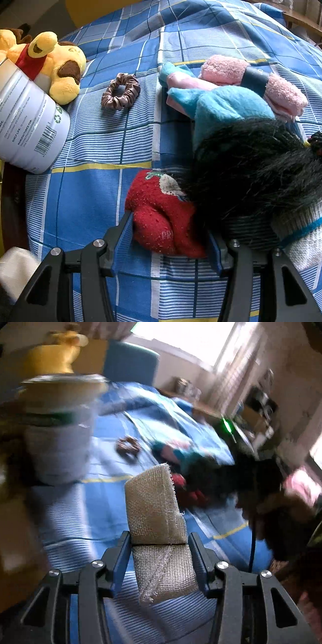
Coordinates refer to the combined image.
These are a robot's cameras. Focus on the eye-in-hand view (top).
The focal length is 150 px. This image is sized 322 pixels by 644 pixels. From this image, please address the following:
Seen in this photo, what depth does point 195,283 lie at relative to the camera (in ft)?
0.311

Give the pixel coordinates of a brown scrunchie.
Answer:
[121,91]

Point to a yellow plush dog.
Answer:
(53, 64)

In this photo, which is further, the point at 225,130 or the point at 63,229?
the point at 63,229

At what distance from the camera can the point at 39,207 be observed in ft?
0.560

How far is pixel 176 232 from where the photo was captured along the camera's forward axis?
0.289ft

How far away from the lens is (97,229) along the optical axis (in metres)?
0.137

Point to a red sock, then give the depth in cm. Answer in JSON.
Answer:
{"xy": [162, 218], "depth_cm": 9.3}

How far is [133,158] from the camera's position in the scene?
15.6 cm

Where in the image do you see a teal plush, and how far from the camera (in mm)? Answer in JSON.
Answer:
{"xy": [219, 107], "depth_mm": 75}

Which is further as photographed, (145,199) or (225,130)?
(145,199)

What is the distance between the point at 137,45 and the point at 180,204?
32.5 cm

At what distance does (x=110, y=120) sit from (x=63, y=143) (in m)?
0.087

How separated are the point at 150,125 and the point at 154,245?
121 mm

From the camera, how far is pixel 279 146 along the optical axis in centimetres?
6.3

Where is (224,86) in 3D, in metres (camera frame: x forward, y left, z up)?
(0.085, -0.041, 0.049)

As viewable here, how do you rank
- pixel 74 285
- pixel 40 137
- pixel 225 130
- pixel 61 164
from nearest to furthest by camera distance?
pixel 225 130 → pixel 74 285 → pixel 40 137 → pixel 61 164

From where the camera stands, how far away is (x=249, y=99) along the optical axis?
0.075 meters

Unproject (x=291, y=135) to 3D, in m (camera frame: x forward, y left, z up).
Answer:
(0.062, -0.073, 0.016)

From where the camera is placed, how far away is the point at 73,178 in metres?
0.169

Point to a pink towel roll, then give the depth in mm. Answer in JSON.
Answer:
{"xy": [256, 82], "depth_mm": 117}

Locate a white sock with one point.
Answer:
(306, 238)

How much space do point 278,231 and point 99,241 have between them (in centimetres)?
11.8
